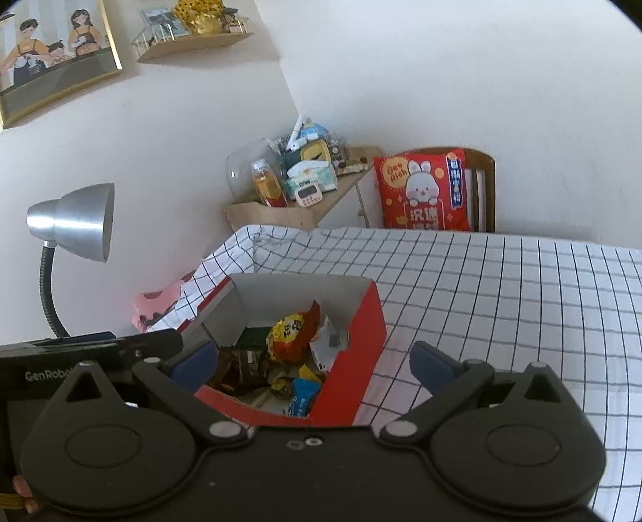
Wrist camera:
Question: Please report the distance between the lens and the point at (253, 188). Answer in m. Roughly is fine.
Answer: about 0.90m

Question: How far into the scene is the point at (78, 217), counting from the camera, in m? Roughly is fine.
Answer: about 0.35m

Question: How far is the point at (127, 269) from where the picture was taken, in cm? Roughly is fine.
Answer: about 71cm

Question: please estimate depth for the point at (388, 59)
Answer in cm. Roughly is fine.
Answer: about 90cm

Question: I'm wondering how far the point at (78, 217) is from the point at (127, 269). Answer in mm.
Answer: about 396mm

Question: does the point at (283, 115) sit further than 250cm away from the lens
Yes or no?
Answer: no

